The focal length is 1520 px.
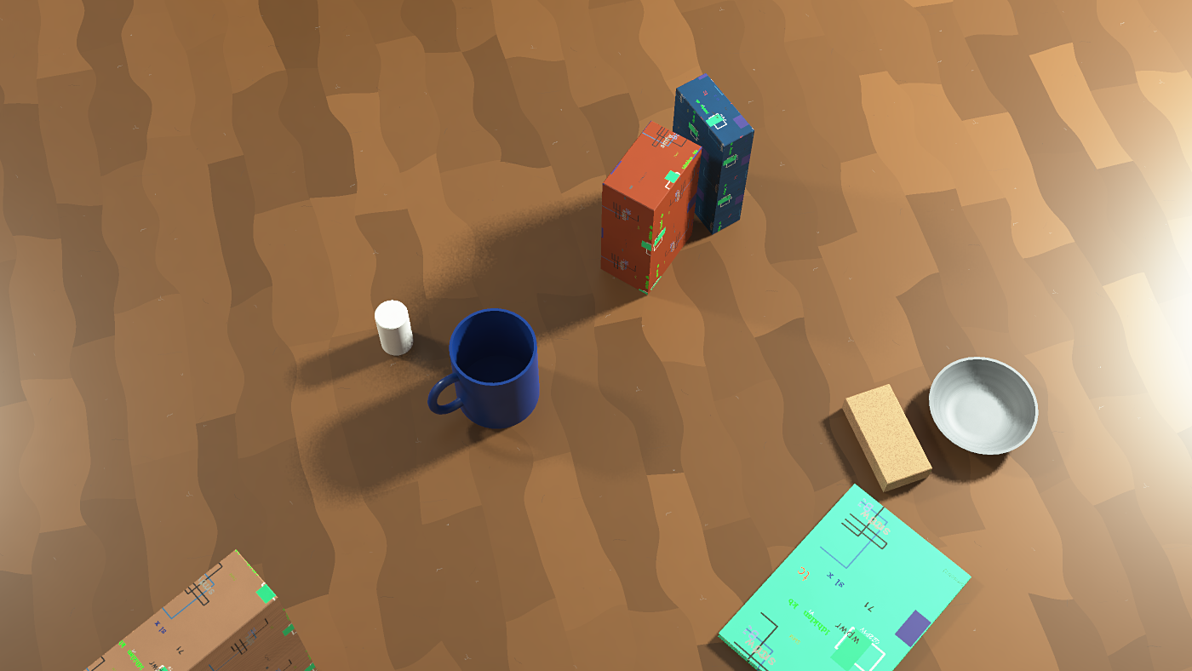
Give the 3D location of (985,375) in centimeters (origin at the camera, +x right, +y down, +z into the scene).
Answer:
(42.4, 4.3, 165.4)

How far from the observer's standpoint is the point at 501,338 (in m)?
1.637

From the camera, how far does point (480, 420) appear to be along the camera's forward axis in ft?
5.320

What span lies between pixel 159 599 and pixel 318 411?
0.255 meters

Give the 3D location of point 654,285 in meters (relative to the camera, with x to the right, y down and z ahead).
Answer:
(0.066, -0.056, 1.717)

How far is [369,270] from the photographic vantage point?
1.727 metres

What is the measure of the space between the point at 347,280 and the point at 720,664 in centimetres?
59.9

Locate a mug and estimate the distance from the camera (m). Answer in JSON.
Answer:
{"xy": [491, 360], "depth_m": 1.668}

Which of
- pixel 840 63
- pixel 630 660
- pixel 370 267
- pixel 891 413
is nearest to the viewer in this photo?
pixel 630 660

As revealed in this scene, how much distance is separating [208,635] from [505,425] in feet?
1.569

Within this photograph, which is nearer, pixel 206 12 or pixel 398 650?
pixel 398 650

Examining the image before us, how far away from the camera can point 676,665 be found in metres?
1.511

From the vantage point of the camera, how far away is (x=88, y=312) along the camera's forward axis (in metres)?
1.698

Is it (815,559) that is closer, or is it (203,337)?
(815,559)

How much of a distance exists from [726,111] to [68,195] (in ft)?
2.538

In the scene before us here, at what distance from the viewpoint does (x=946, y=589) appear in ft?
5.050

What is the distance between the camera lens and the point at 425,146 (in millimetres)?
1810

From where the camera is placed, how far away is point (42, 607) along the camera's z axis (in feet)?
5.035
